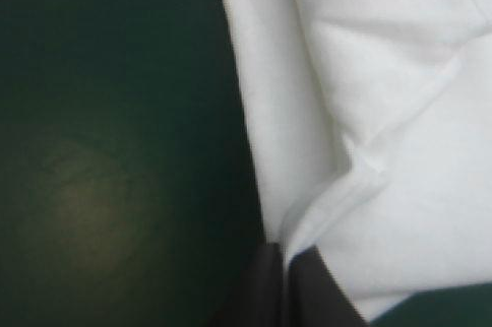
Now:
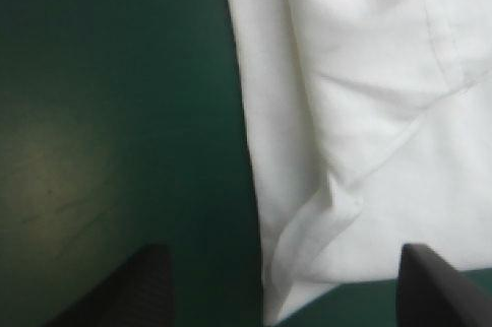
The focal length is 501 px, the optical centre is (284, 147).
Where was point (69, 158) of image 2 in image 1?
[102, 230]
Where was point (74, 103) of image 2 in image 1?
[100, 174]
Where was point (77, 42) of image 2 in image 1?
[95, 112]
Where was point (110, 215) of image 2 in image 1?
[148, 283]
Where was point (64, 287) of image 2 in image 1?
out of view
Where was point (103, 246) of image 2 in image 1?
[145, 314]
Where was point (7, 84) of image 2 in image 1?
[32, 163]
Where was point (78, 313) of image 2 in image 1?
on the gripper
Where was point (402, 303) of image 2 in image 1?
on the gripper
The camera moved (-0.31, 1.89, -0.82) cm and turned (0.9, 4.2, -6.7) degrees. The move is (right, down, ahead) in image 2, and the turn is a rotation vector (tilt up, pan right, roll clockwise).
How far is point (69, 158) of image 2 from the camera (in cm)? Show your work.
In image 1: (102, 230)
Lens distortion: small
Corrected for the turn = (102, 230) rotated by (-0.9, -4.2, 6.7) degrees = (49, 216)
Parallax in y = 216 − 158 = 58 px
Pixels from centre = 216 − 147 = 69 px
Depth = (focal length × move down − pixels from centre × move ahead) / parallax = (501 × 1.89 − 69 × (-0.82)) / 58 = (946.89 − (-56.58)) / 58 = 1003.47 / 58 = 17.3 cm
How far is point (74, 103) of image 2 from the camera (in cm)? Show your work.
In image 1: (100, 174)
Lens distortion: small
Corrected for the turn = (100, 174) rotated by (-0.9, -4.2, 6.7) degrees = (55, 158)
Parallax in y = 158 − 103 = 55 px
Pixels from centre = 158 − 147 = 11 px
Depth = (focal length × move down − pixels from centre × move ahead) / parallax = (501 × 1.89 − 11 × (-0.82)) / 55 = (946.89 − (-9.02)) / 55 = 955.91 / 55 = 17.4 cm
